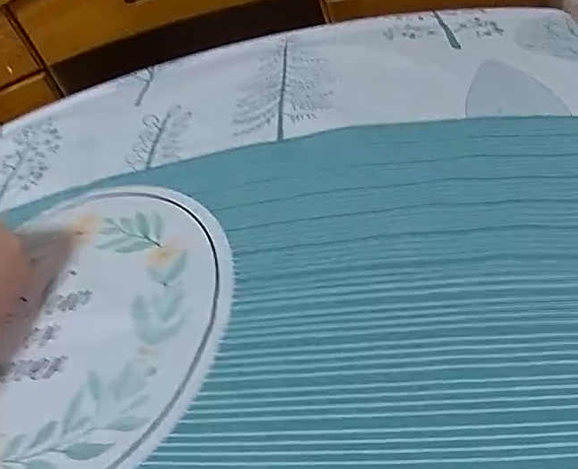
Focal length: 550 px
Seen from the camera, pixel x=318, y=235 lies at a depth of 24.0 cm.
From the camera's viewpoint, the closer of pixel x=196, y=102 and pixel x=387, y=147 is pixel x=387, y=147.
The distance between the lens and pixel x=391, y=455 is 16.1 cm.
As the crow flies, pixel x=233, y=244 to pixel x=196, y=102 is 15.5 cm.
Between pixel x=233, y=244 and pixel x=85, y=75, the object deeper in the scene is pixel x=85, y=75.
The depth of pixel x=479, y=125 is 27.4 cm.
